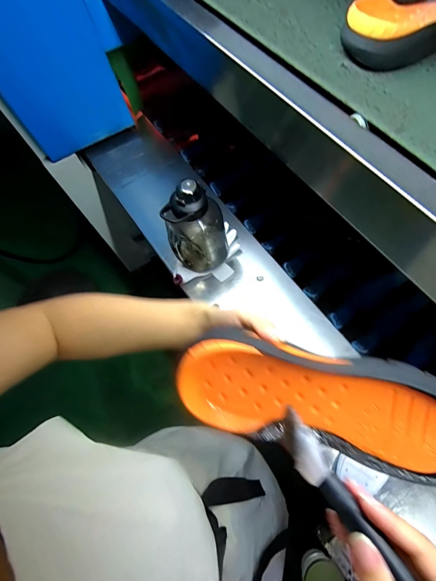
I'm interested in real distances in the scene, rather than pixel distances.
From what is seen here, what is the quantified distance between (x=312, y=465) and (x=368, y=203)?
2.187ft

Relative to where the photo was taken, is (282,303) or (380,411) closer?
(380,411)

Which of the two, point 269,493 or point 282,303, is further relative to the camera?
point 282,303

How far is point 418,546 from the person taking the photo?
14.1cm

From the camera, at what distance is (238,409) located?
293 mm

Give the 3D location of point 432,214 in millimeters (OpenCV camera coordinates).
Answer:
(220, -73, 286)

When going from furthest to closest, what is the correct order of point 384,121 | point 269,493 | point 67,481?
point 269,493, point 384,121, point 67,481

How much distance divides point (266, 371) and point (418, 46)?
1.454 ft

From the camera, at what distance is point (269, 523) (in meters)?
0.52

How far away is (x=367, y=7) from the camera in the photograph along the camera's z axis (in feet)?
1.32

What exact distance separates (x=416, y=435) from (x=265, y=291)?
20.41 inches

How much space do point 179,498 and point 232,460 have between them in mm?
250

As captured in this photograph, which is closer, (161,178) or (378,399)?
(378,399)

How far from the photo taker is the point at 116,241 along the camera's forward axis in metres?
1.41

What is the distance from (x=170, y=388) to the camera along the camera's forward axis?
4.327ft

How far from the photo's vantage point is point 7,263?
1.69 meters

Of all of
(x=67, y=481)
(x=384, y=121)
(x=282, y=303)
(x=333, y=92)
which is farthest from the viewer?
(x=282, y=303)

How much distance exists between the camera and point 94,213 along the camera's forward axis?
1269 millimetres

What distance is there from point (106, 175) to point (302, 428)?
1.02 meters

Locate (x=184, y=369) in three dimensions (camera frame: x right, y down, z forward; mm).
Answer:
(-27, 79, 282)

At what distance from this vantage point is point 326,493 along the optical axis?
0.590 ft

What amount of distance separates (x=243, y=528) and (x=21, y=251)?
172.0 cm

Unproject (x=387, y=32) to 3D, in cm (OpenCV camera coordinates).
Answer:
(20.8, -30.1, 37.2)
